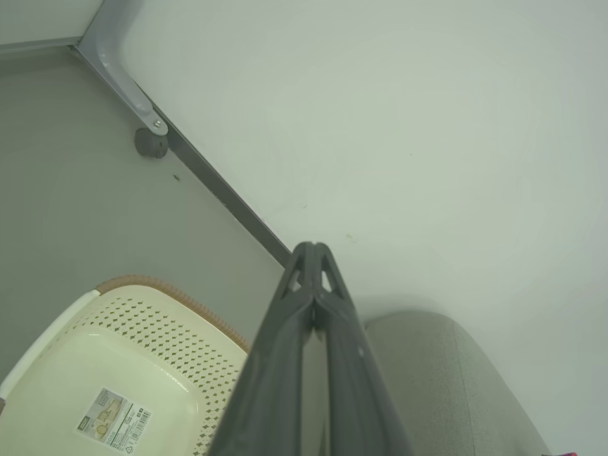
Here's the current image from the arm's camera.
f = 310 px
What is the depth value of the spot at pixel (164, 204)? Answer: about 64.8 cm
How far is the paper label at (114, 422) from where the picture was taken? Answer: about 40.0 cm
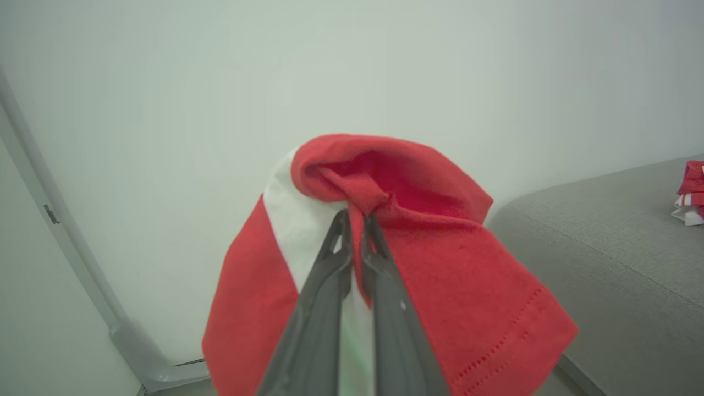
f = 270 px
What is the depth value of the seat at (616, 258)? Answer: about 41.8 cm
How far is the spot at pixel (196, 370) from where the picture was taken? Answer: about 63.2 cm
